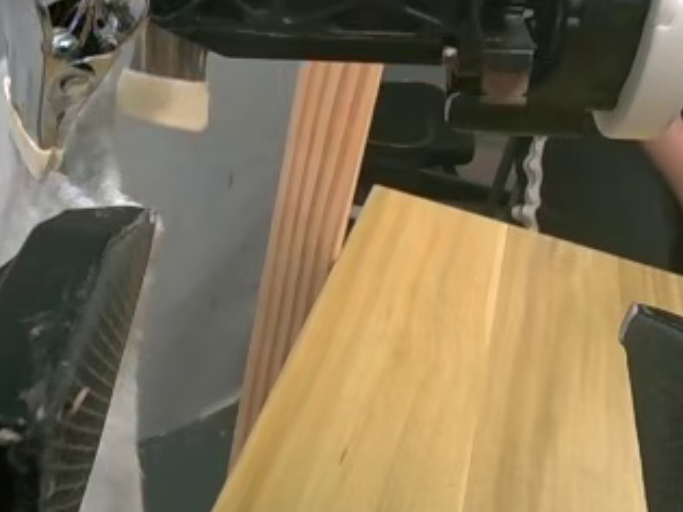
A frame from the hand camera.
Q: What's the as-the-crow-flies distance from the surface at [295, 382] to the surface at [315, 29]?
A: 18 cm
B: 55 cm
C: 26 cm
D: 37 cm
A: C
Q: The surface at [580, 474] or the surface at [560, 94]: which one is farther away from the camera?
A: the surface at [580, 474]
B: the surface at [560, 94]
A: A
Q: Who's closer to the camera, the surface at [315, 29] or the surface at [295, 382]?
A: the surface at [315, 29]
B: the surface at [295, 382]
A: A
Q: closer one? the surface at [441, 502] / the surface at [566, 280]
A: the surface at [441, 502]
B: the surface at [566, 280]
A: A
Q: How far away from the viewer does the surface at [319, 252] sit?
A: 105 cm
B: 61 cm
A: B
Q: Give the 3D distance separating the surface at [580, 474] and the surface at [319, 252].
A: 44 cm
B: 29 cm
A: B
